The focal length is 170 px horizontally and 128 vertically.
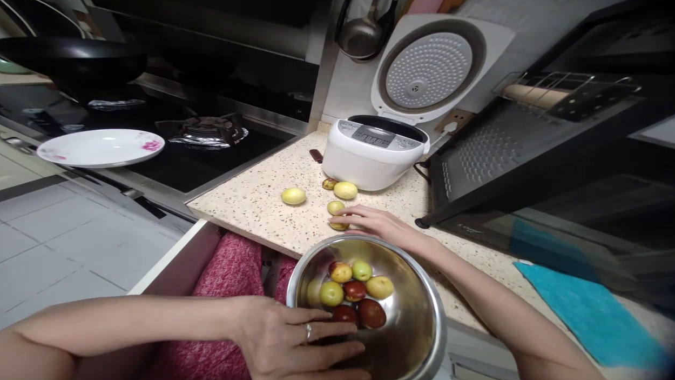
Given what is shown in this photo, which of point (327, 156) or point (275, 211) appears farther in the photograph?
point (327, 156)

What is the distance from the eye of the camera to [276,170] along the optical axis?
443mm

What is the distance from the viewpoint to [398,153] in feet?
1.100

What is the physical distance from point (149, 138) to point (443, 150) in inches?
33.76

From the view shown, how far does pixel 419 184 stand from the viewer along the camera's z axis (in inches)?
22.30

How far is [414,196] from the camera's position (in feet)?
1.668

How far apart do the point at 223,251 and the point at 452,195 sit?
575mm

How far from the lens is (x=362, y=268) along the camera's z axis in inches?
10.66

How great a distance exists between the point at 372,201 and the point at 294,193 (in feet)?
0.674

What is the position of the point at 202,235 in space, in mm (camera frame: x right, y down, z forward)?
(-296, 131, 342)

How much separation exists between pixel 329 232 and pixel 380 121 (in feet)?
1.369

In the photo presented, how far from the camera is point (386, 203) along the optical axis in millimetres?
454

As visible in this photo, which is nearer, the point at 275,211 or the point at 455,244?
the point at 275,211

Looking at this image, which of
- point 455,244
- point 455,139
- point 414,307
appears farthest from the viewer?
point 455,139

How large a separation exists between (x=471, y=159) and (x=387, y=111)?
11.32 inches

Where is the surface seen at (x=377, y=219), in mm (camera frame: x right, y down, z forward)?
(64, 65, 286)

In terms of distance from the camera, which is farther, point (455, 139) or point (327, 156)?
point (455, 139)

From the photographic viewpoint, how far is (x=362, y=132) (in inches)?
13.54

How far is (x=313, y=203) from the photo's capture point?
384 millimetres

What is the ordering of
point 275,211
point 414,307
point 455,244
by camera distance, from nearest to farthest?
point 414,307, point 275,211, point 455,244

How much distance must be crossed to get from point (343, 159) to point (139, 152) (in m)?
0.504

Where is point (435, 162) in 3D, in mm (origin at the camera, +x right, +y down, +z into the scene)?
(322, -122, 599)

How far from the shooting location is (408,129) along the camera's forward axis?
19.14 inches
